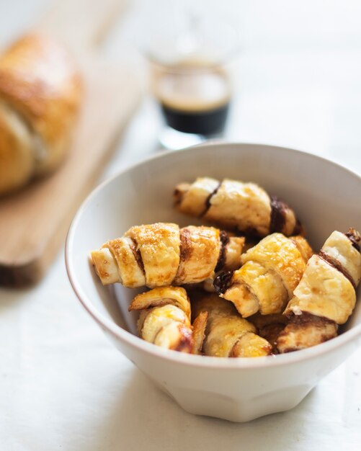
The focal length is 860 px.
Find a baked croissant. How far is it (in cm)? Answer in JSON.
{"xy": [166, 256], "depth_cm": 36.9}
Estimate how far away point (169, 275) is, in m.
0.370
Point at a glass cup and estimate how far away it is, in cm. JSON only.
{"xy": [192, 81], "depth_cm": 55.1}
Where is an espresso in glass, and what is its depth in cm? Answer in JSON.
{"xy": [194, 97], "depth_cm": 55.2}
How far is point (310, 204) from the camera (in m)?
0.415
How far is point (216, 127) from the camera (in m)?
0.568
